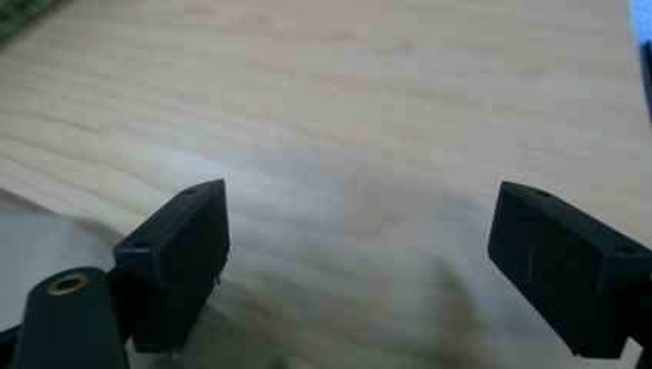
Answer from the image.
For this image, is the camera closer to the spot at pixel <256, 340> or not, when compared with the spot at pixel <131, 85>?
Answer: yep
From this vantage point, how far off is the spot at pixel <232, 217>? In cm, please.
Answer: 12.7 cm
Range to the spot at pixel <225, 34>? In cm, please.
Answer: 18.0 cm
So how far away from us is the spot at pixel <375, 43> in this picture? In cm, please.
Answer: 17.2 cm
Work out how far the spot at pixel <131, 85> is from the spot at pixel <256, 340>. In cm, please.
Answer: 13.7 cm
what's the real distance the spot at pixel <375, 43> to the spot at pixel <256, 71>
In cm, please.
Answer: 6.3 cm
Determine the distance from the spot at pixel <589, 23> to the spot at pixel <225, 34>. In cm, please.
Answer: 19.5 cm
